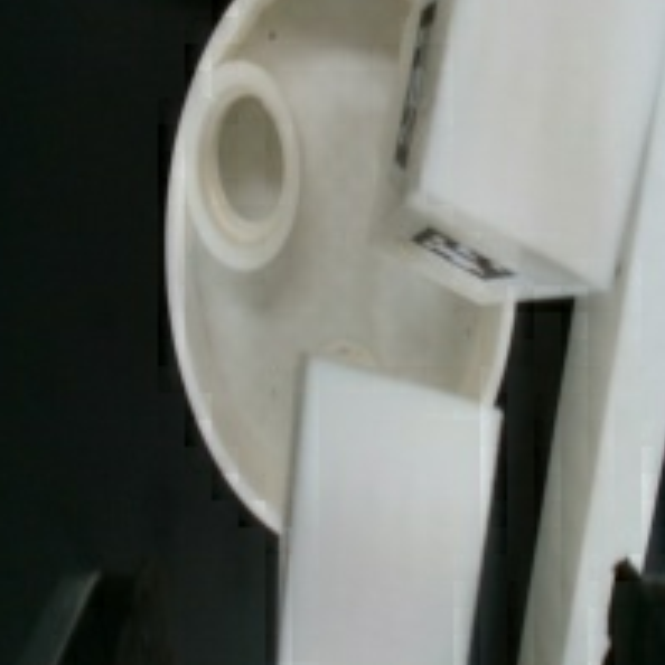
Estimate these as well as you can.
Is the surface at (277, 297) at a shallower depth than the surface at (528, 52)? -> no
What's the distance from my viewpoint to the surface at (38, 35) (centimetres)? Digits only. -> 17.3
How far is the surface at (528, 52) to the surface at (347, 159) (centimetres)? Digits only. -> 8.8
ok so the surface at (337, 528) and the surface at (233, 391), which one is further away from the camera in this shot -> surface at (233, 391)
Need depth of the surface at (347, 159) from the camera. (Unit: centimetres) Digits only. -> 16.8
Camera distance of the surface at (18, 297) (centimetres)? Digits only. -> 18.6
What is the Euclidean distance between the surface at (18, 297) and the surface at (337, 528) (centimetres)? Digits only. -> 14.3
